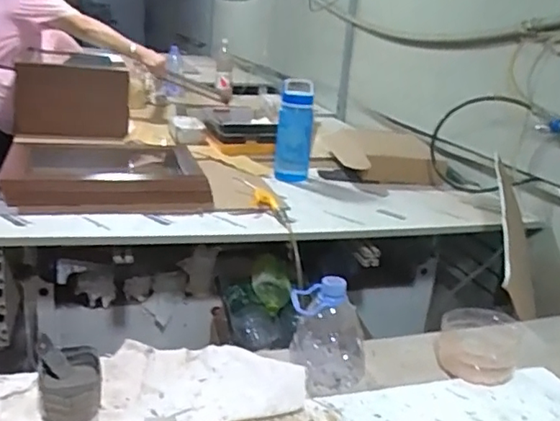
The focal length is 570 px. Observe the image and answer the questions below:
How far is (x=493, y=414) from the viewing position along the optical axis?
2.322 ft

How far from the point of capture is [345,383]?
748mm

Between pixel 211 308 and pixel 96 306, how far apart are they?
330mm

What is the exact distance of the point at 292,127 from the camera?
5.537 ft

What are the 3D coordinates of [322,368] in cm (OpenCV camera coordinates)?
(5.6, 21.1, 76.2)

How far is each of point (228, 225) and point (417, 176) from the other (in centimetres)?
71.2

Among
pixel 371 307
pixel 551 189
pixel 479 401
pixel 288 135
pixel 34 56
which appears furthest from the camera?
pixel 34 56

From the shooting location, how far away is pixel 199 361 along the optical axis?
75.0cm

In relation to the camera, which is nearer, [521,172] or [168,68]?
[521,172]

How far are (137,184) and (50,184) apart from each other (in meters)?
0.204

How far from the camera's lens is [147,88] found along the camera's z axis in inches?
103.79

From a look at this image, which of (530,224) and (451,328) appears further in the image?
(530,224)

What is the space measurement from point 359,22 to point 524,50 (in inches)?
42.79

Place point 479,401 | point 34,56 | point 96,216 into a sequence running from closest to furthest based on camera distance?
point 479,401
point 96,216
point 34,56

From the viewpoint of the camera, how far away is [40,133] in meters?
2.097

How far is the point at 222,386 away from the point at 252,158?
1232 millimetres

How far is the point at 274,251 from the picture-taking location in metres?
1.653

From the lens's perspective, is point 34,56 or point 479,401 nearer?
point 479,401

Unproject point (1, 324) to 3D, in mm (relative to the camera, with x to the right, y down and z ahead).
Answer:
(-633, 260, 1298)

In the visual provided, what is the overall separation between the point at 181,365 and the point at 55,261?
104.9 cm

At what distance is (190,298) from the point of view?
1709 millimetres

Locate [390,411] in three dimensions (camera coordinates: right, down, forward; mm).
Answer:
(134, 244, 693)

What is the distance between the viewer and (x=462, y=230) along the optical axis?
4.796 ft
